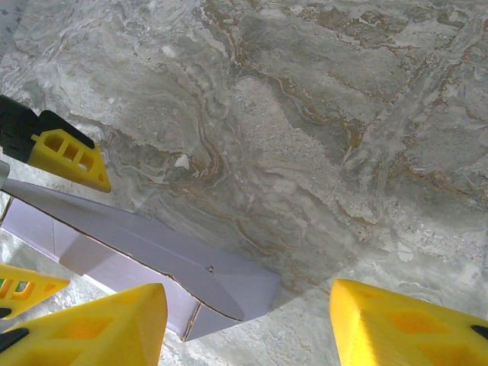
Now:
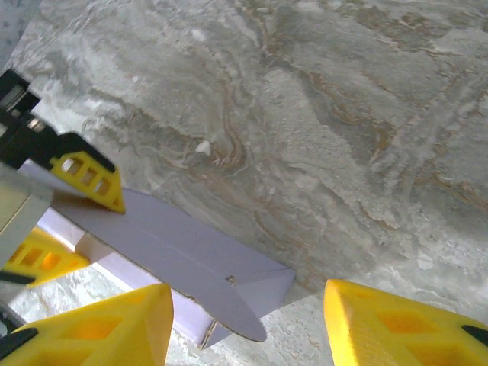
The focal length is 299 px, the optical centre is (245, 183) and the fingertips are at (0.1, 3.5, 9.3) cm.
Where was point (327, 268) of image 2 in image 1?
[311, 270]
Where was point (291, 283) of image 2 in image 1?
[277, 287]
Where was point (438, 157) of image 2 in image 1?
[409, 149]
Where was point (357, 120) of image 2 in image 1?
[328, 120]
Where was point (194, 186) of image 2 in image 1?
[176, 201]
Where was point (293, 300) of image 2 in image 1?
[281, 305]
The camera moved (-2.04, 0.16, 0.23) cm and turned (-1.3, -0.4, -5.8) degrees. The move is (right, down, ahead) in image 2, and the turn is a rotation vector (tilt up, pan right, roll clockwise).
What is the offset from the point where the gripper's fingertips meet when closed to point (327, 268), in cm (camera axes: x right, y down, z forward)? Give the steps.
Same point in image 1: (311, 270)
Lens distortion: small
With the camera's turn undone = (311, 270) rotated by (1.3, 0.4, 5.8) degrees = (304, 269)
Shift in x = 304 - 327 = -23 px
Pixels from centre = 304 - 245 = 59 px
Depth = (focal length * move right - pixels from centre * move ahead) / shift = (299 * (-2.04) - 59 * 0.23) / (-23) = (-609.96 - 13.57) / (-23) = -623.53 / (-23) = 27.1 cm
Right of the camera = (x - centre x) * depth / focal length = (327 - 245) * 27.1 / 299 = 7.4 cm
Down from the camera = (y - centre y) * depth / focal length = (268 - 183) * 27.1 / 299 = 7.7 cm
From the fingertips = (right, down, depth) - fingertips = (7.4, 7.7, 27.1) - (0.1, 3.5, 9.3) = (7.3, 4.2, 17.8) cm
Would closing now pinch that exact spot? no
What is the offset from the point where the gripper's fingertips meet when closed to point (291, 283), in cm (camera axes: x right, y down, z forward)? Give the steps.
Same point in image 1: (277, 287)
Lens distortion: small
With the camera's turn undone = (277, 287) rotated by (1.3, 0.4, 5.8) degrees = (269, 282)
Shift in x = 269 - 291 = -22 px
Pixels from centre = 269 - 245 = 24 px
Depth = (focal length * move right - pixels from centre * move ahead) / shift = (299 * (-2.04) - 24 * 0.23) / (-22) = (-609.96 - 5.52) / (-22) = -615.48 / (-22) = 28.0 cm
Right of the camera = (x - centre x) * depth / focal length = (291 - 245) * 28.0 / 299 = 4.3 cm
Down from the camera = (y - centre y) * depth / focal length = (283 - 183) * 28.0 / 299 = 9.4 cm
From the fingertips = (right, down, depth) - fingertips = (4.3, 9.4, 28.0) - (0.1, 3.5, 9.3) = (4.2, 5.9, 18.7) cm
Would closing now pinch that exact spot? no
